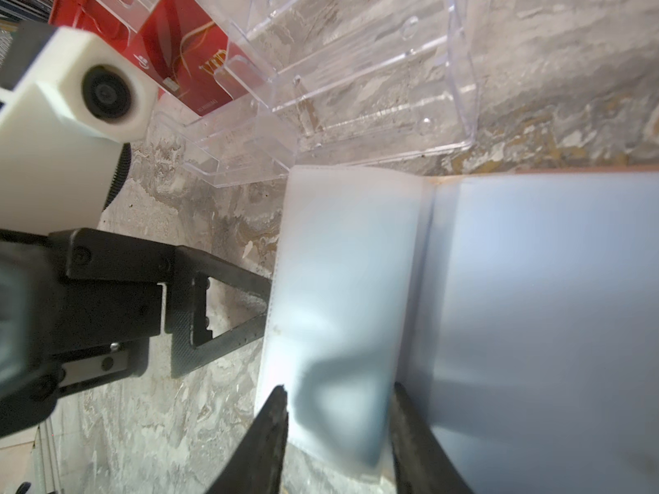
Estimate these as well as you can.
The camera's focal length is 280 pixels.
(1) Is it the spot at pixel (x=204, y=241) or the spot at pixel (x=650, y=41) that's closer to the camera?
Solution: spot at pixel (x=650, y=41)
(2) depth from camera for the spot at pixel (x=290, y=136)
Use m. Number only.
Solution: 0.176
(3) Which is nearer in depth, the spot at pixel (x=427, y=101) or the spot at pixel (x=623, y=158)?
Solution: spot at pixel (x=623, y=158)
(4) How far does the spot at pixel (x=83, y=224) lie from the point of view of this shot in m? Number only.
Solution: 0.127
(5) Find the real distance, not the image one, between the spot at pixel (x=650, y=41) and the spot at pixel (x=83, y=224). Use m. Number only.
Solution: 0.212
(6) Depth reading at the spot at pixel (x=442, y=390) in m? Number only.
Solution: 0.084
